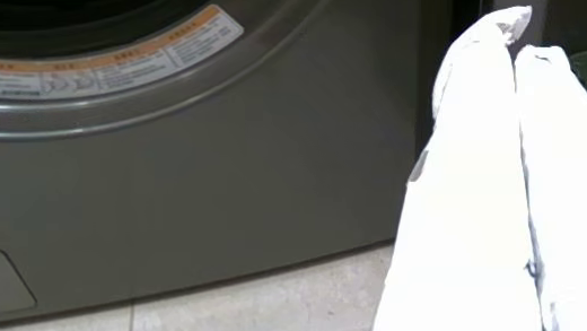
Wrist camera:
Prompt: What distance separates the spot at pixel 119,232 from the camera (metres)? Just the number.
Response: 0.795

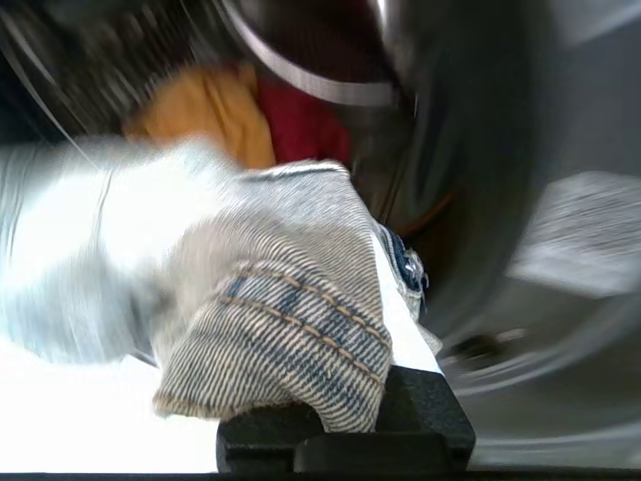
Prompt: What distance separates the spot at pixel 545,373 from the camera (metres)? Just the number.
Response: 0.230

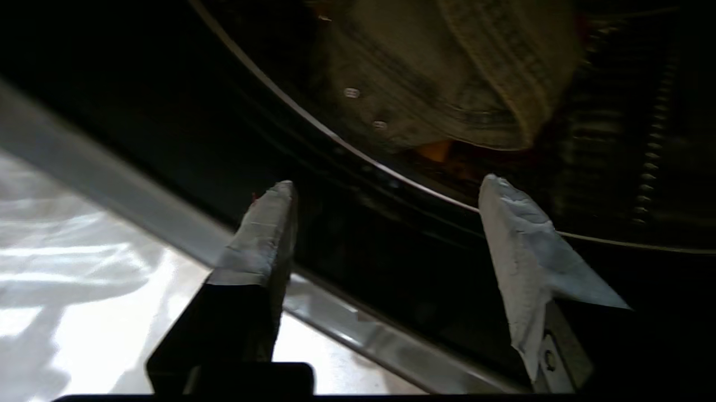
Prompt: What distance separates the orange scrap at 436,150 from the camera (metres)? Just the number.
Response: 0.274

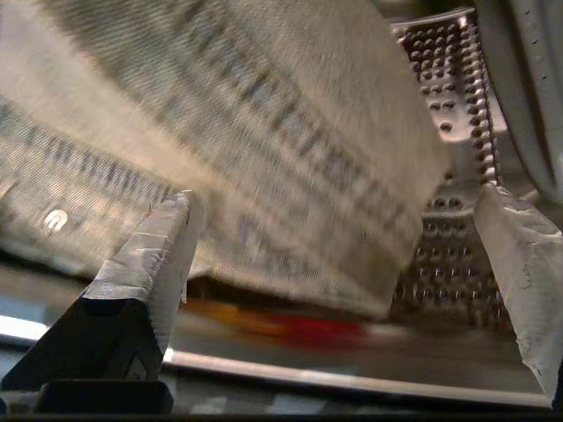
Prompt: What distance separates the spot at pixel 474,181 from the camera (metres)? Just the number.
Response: 0.263

